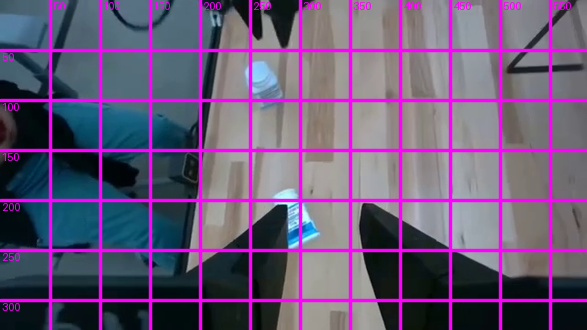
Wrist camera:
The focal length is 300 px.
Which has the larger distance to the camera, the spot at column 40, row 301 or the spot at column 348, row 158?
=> The spot at column 348, row 158 is the farther one.
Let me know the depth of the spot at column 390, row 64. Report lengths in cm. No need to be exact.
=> It's roughly 53 centimetres from the lens.
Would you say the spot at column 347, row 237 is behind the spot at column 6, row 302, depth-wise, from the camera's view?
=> Yes
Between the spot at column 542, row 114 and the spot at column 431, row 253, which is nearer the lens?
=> The spot at column 431, row 253 is nearer the lens.
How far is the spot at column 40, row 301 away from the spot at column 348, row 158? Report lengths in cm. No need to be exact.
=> roughly 47 centimetres
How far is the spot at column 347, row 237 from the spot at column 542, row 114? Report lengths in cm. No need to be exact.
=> 37 centimetres or so.
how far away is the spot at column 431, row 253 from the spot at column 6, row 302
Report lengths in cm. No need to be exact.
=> Somewhere around 7 centimetres.
